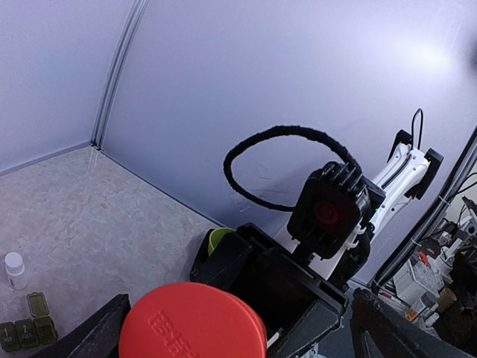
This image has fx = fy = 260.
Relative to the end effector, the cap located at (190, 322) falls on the left.
